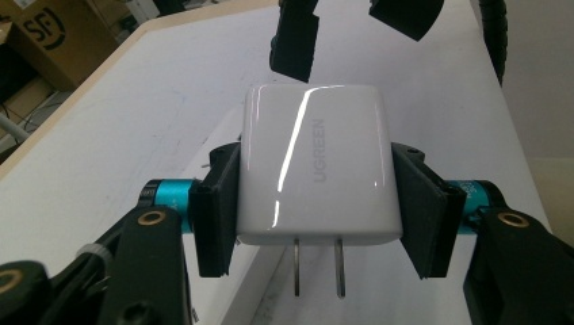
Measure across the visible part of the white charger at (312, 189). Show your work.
Physical size ≈ 4.2 cm
Opposite edges: (240, 188), (396, 191)
Size in the image = sqrt((396 - 240)^2 + (191 - 188)^2) = 156 px
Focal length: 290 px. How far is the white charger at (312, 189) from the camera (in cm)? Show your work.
Distance = focal length * physical size / size in the image = 290 * 4.2 / 156 = 7.8 cm
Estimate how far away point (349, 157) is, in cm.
8.0
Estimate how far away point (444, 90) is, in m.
0.237
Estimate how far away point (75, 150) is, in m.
0.338
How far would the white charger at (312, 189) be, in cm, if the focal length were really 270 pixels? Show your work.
Distance = focal length * physical size / size in the image = 270 * 4.2 / 156 = 7.3 cm
